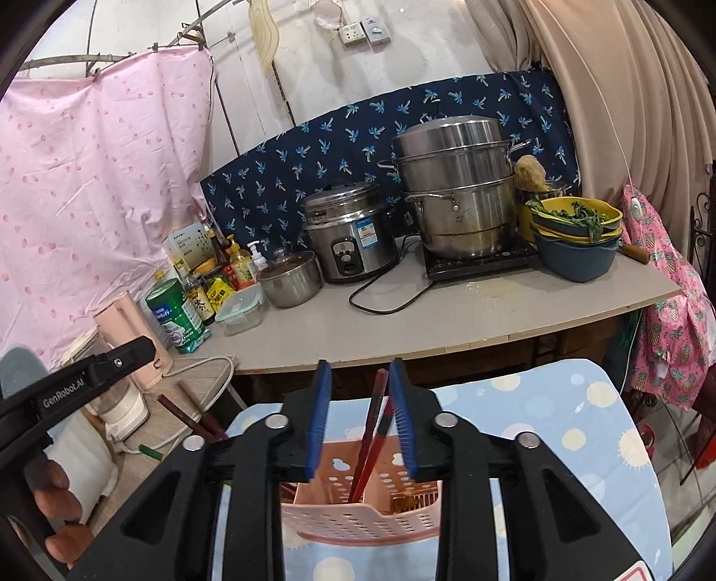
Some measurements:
the point at (204, 342) camera depth (mm) = 753
the point at (478, 114)/the point at (138, 315) farther from lens = point at (478, 114)
the point at (266, 397) distance to camera (mm) = 719
distance from camera to the point at (473, 267) (mm) = 594
the point at (496, 388) distance from lens (mm) = 375
the point at (188, 192) depth (from camera) (mm) = 901
